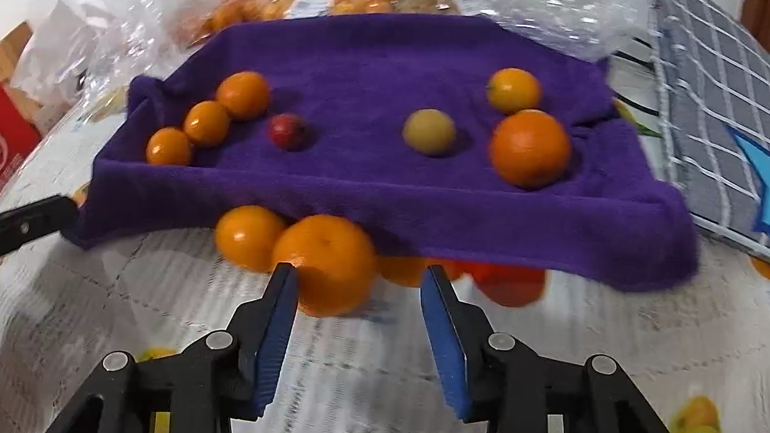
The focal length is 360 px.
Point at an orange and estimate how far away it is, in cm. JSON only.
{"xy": [325, 264], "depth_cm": 12.9}
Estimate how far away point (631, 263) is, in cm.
12.3
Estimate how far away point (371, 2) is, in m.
0.35
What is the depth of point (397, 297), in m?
0.15
